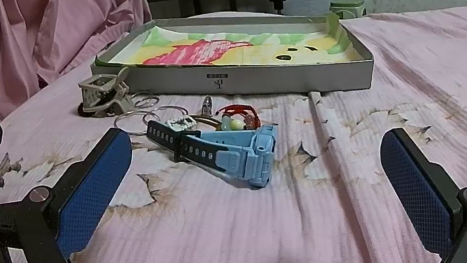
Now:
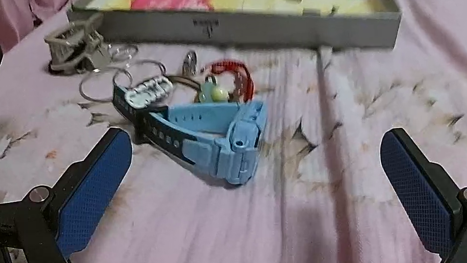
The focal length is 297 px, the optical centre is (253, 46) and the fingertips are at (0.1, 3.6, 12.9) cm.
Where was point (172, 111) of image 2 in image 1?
[202, 135]
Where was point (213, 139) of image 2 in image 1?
[240, 148]
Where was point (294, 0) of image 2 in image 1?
[284, 59]
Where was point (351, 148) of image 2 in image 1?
[343, 152]
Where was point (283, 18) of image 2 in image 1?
[279, 67]
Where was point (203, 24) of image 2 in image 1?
[215, 77]
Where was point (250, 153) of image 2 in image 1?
[269, 156]
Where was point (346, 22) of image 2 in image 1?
[329, 68]
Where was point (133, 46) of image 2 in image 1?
[154, 97]
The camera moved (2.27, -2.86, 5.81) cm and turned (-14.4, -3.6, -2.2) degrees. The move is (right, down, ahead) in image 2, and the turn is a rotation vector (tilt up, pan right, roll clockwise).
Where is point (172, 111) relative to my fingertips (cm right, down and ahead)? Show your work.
In image 1: (202, 135)
Lens distortion: small
Corrected for the turn = (202, 135) rotated by (14.4, 3.6, 2.2) degrees = (221, 56)
Shift in y = 56 - 111 = -55 px
Pixels from centre = 56 - 46 = 10 px
Depth = (focal length · move down - pixels from centre · move ahead) / shift = (297 · (-2.86) - 10 · 5.81) / (-55) = (-849.42 - 58.1) / (-55) = -907.52 / (-55) = 16.5 cm
Right of the camera ≈ -4.7 cm
Down from the camera ≈ 3.8 cm
From the fingertips = (right, down, depth) - fingertips = (-4.7, 3.8, 16.5) - (0.1, 3.6, 12.9) = (-4.8, 0.2, 3.6) cm
Between the fingers? no
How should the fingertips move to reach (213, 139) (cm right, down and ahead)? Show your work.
In image 1: (240, 148)
Lens distortion: small
Corrected for the turn = (240, 148) rotated by (14.4, 3.6, 2.2) degrees = (257, 69)
Shift in y = 69 - 139 = -70 px
Pixels from centre = 69 - 46 = 23 px
Depth = (focal length · move down - pixels from centre · move ahead) / shift = (297 · (-2.86) - 23 · 5.81) / (-70) = (-849.42 - 133.63) / (-70) = -983.05 / (-70) = 14.0 cm
Right of the camera ≈ -2.0 cm
Down from the camera ≈ 4.6 cm
From the fingertips = (right, down, depth) - fingertips = (-2.0, 4.6, 14.0) - (0.1, 3.6, 12.9) = (-2.1, 1.0, 1.1) cm
Between the fingers? maybe
